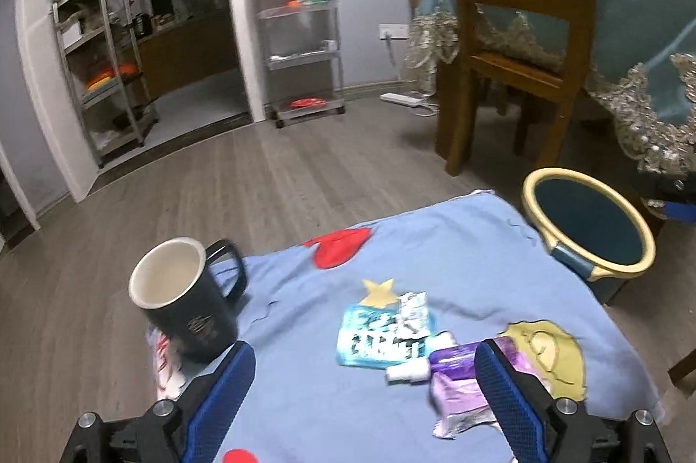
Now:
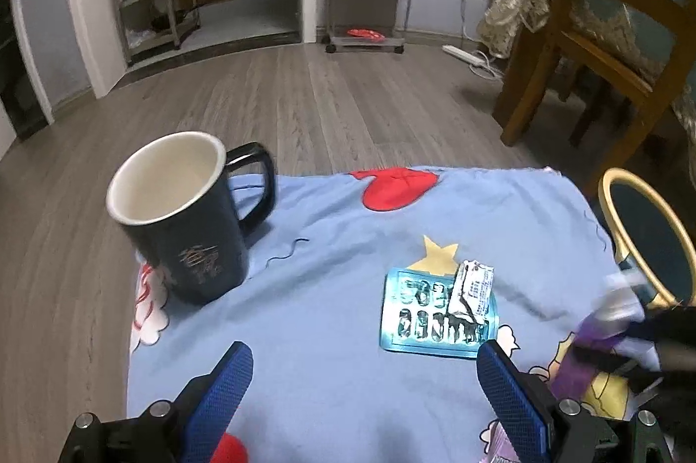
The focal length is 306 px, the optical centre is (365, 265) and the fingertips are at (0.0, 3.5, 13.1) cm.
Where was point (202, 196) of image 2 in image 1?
[195, 283]
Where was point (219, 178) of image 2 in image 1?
[204, 269]
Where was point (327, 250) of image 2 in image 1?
[293, 306]
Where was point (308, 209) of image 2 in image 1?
[274, 279]
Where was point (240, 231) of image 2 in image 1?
[227, 304]
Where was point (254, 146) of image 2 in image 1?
[224, 241]
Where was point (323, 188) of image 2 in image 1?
[282, 260]
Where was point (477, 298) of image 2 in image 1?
[417, 319]
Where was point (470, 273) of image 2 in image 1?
[407, 302]
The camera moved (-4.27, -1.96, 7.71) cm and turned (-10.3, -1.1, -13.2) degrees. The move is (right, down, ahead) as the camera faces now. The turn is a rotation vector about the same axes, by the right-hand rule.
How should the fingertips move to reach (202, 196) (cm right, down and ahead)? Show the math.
Same point in image 1: (195, 283)
Lens distortion: too large to triangulate
Depth ~ 14.4 cm
Right of the camera ~ -8.7 cm
Down from the camera ~ -3.7 cm
From the fingertips = (right, down, depth) - fingertips = (-8.7, -3.7, 14.4) - (0.0, 3.5, 13.1) = (-8.7, -7.2, 1.3) cm
Is that point where the fingertips would close? no
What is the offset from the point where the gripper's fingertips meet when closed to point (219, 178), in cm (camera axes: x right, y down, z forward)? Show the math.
Same point in image 1: (204, 269)
Lens distortion: too large to triangulate
Depth ~ 15.5 cm
Right of the camera ~ -8.3 cm
Down from the camera ~ -5.0 cm
From the fingertips = (right, down, depth) - fingertips = (-8.3, -5.0, 15.5) - (0.0, 3.5, 13.1) = (-8.3, -8.5, 2.4) cm
Is that point where the fingertips would close? no
